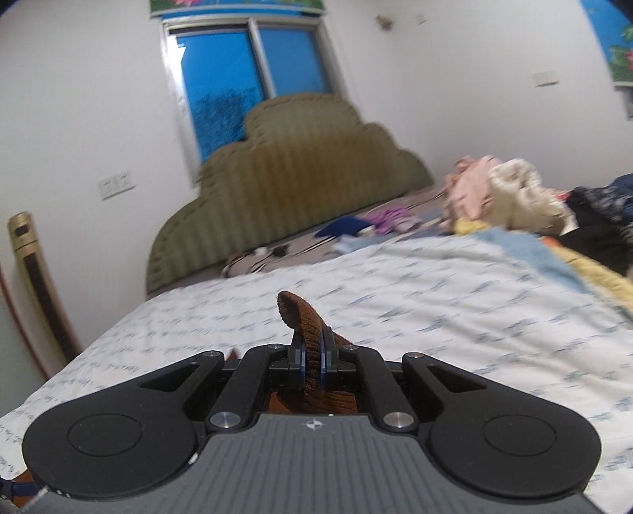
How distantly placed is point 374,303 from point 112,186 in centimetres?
125.2

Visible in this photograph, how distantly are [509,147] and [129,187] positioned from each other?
2291 mm

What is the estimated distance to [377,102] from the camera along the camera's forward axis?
1853mm

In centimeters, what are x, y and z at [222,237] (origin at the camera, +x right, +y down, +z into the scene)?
(-43.2, -13.4, 136.0)

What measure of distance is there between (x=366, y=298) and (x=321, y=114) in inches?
55.38

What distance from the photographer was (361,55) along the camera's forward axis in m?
1.754

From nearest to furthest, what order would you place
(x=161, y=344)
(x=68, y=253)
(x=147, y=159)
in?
(x=161, y=344), (x=68, y=253), (x=147, y=159)

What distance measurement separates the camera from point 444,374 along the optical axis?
7.8 cm

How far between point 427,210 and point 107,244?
1.556m

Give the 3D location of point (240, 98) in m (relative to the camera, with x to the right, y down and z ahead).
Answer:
(-0.406, -0.936, 1.431)

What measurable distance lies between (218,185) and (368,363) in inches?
54.39

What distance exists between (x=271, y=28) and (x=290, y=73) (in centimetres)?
39.3

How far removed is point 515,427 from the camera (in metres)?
0.046

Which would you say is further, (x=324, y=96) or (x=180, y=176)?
(x=324, y=96)

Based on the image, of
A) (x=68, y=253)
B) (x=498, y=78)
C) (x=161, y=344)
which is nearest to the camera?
(x=161, y=344)

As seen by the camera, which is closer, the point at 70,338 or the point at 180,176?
the point at 70,338

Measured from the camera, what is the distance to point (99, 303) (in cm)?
110.1

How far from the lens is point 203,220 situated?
1301 mm

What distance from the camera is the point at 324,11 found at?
156.2 cm

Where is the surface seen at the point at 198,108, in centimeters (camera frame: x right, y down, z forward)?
(-60.1, -82.4, 131.1)

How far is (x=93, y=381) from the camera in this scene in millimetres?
430

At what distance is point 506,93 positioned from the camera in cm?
142.8

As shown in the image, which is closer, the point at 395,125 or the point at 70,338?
the point at 70,338
